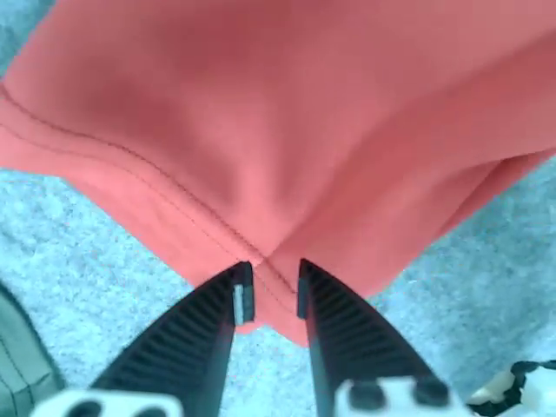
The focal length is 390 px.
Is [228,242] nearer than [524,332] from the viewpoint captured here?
Yes

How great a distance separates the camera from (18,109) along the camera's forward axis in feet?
0.37

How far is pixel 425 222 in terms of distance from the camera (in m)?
0.16

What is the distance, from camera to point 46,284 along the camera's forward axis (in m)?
0.15

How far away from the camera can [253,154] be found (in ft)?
0.45

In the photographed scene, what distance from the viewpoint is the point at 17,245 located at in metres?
0.14

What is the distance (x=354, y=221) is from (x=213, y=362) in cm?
8.6

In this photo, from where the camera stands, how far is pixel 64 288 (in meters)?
0.15

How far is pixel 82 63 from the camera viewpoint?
0.371 ft

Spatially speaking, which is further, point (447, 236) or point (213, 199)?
point (447, 236)

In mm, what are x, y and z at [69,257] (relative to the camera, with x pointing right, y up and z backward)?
(-78, -18, -148)

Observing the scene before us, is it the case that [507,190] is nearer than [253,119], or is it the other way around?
[253,119]

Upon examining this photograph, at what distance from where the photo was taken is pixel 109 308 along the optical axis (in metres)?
0.16

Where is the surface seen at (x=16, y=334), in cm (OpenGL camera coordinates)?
(-10.5, -5.0, -15.8)

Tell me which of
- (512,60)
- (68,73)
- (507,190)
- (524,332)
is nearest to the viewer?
(68,73)

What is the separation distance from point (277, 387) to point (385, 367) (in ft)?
0.46

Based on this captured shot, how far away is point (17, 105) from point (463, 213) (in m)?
0.16

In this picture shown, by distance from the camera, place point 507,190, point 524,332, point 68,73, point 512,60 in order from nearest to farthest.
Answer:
point 68,73
point 512,60
point 507,190
point 524,332

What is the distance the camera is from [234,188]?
5.66 inches

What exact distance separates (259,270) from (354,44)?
0.09 meters

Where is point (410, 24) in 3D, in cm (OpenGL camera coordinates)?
(4.2, 5.8, -12.3)

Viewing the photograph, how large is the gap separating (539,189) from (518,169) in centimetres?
2.1

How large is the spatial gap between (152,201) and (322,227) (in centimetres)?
6.6
